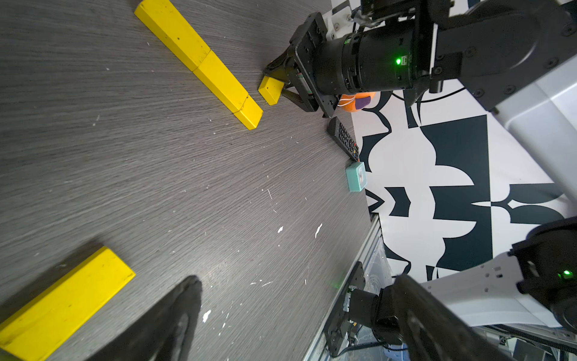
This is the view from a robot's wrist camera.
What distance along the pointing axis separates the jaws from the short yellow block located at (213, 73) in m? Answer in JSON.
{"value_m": 0.188}
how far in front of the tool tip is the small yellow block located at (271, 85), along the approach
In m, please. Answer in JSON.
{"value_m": 0.262}
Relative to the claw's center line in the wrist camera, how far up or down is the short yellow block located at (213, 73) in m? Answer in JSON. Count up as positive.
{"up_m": 0.080}
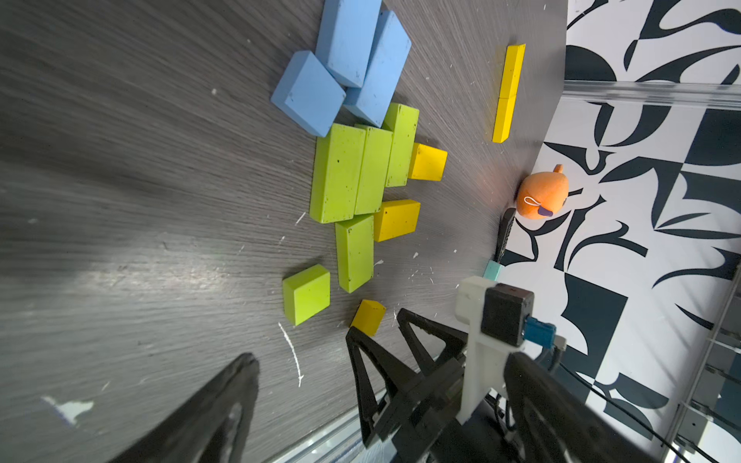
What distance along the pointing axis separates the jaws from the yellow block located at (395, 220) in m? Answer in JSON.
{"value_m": 0.151}
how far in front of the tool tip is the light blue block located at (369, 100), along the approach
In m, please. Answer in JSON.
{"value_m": 0.123}
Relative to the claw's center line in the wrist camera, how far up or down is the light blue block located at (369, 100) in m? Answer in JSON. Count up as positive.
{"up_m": 0.078}
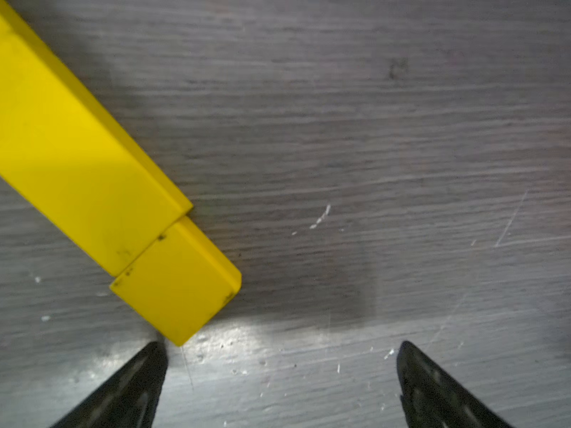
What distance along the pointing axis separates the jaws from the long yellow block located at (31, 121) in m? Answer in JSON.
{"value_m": 0.005}
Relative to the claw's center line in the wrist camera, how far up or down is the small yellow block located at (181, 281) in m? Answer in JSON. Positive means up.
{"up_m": 0.036}
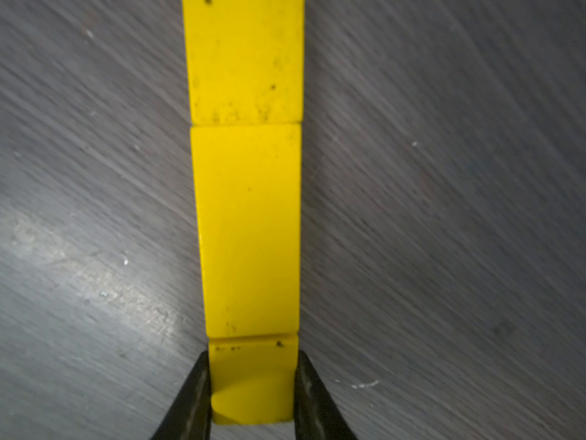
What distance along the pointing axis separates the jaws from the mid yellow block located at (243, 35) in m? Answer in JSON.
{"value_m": 0.012}
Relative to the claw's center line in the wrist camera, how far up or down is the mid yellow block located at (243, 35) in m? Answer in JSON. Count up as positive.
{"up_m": 0.099}
